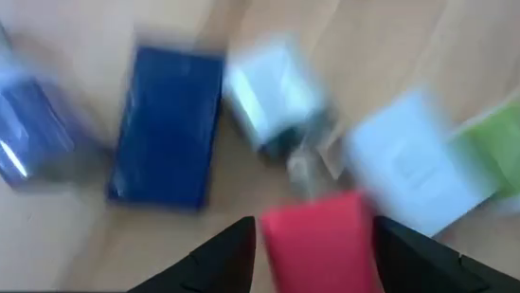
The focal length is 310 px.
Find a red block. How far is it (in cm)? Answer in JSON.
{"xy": [324, 256], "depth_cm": 8.9}
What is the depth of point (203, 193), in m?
0.102
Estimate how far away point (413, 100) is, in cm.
10.1
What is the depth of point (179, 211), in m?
0.117
